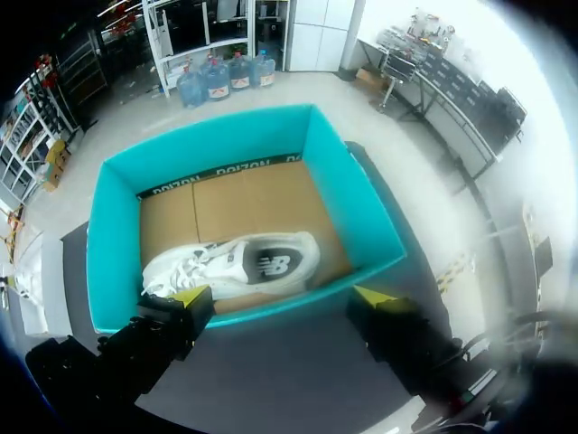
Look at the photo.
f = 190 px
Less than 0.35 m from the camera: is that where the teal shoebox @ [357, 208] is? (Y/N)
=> Y
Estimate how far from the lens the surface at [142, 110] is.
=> approximately 1.70 m
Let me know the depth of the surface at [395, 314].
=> approximately 0.06 m
